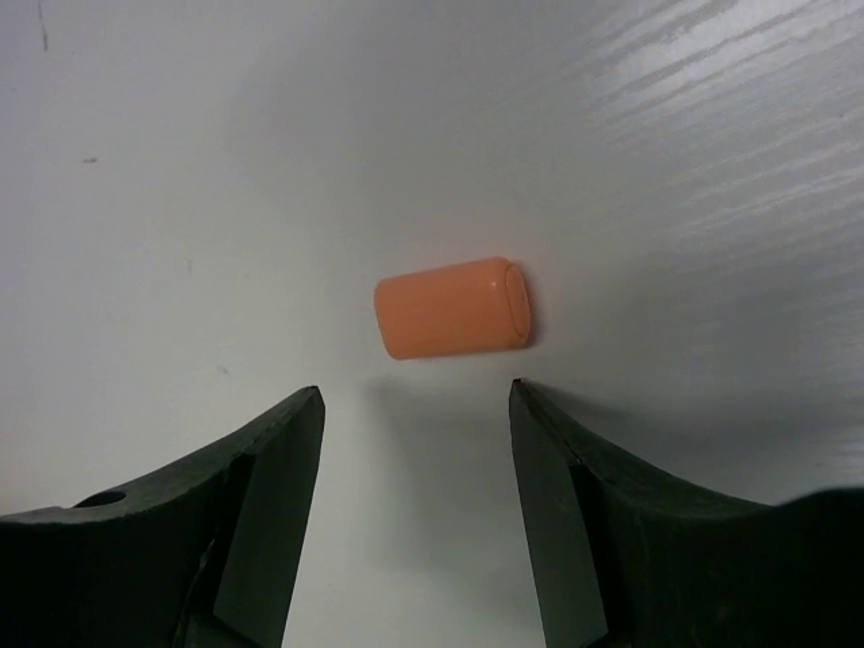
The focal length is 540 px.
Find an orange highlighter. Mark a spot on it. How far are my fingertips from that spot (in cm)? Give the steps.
Where the fingertips would meet: pixel (415, 396), depth ~ 14.9 cm
Orange highlighter: pixel (466, 307), depth ~ 13.3 cm
Ahead = object depth - fingertip depth = 13.3 - 14.9 = -1.6 cm
Right of the fingertips ~ 1.3 cm
Down from the fingertips ~ -2.4 cm
Distance = sqrt(ahead**2 + right**2 + down**2) = sqrt((-1.6)**2 + 1.3**2 + (-2.4)**2) = 3.2 cm
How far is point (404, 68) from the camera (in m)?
0.143
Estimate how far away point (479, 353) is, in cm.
15.3
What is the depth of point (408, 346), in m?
0.144
